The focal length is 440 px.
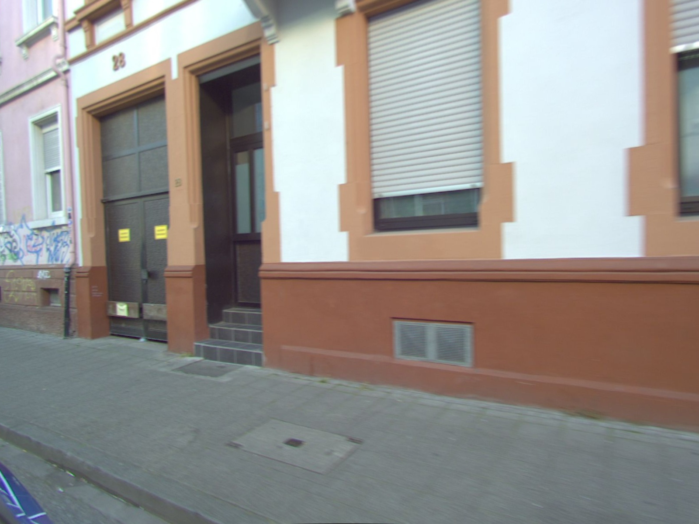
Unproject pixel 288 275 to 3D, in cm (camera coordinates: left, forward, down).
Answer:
(69, 493, 15)

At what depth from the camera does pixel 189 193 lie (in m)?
5.94

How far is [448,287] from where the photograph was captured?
395cm

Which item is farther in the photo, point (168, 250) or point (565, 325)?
point (168, 250)

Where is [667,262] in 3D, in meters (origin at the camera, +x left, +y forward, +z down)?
(-2.26, 3.11, 0.00)

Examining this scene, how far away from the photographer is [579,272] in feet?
11.2

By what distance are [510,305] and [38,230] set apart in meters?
8.78

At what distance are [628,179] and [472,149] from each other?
4.31 feet

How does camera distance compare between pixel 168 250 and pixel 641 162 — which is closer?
pixel 641 162

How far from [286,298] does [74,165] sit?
5.12m

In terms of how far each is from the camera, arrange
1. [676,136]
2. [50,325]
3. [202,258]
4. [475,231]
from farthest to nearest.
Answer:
[50,325] > [202,258] > [475,231] > [676,136]

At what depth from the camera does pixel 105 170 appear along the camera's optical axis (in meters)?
7.50

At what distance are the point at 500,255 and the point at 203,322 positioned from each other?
407 cm

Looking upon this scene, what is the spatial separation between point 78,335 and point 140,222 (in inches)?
92.1

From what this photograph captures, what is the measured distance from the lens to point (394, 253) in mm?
4311

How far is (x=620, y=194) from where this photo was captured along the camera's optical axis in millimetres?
3294

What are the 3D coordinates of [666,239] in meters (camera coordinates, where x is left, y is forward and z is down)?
(-2.30, 3.18, -0.16)

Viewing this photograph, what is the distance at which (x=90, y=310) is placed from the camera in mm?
7308

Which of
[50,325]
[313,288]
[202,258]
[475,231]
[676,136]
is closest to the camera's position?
[676,136]

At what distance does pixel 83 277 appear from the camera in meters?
7.32

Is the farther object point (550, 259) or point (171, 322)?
point (171, 322)

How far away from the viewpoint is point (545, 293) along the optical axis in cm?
351

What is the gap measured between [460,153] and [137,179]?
531 centimetres
